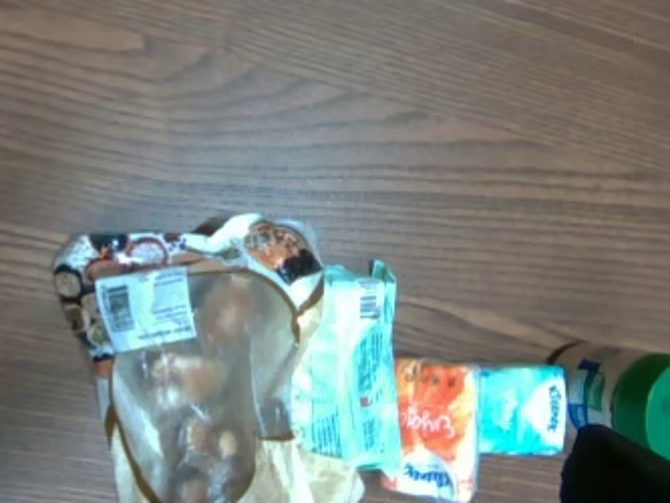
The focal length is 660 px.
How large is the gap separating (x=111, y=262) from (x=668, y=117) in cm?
41.5

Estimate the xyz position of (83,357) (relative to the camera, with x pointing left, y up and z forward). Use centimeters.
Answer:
(14.0, -5.9, 35.0)

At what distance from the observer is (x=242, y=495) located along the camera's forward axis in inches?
13.11

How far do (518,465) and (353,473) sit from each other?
0.454 feet

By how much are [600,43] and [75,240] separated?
0.390 meters

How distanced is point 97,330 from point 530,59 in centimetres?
33.9

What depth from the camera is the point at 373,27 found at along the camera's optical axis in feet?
1.386

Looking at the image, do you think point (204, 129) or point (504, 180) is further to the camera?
point (504, 180)

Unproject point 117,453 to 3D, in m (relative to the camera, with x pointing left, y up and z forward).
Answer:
(0.118, -0.110, 0.347)

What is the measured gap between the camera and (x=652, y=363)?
0.400 metres

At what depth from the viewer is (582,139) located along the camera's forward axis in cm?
48.0

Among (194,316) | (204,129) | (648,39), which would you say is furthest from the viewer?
(648,39)

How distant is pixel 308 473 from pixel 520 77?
297mm

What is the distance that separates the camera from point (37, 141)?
0.343 m

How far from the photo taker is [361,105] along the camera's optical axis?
0.418 meters

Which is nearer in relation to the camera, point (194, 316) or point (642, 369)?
point (194, 316)

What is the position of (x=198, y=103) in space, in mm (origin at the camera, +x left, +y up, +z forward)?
(82, 88, 378)

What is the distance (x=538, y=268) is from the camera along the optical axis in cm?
46.2

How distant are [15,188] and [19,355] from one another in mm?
91

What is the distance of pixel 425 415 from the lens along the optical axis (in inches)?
15.28

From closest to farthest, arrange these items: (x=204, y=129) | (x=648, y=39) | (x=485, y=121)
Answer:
(x=204, y=129) → (x=485, y=121) → (x=648, y=39)

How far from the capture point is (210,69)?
38.2cm
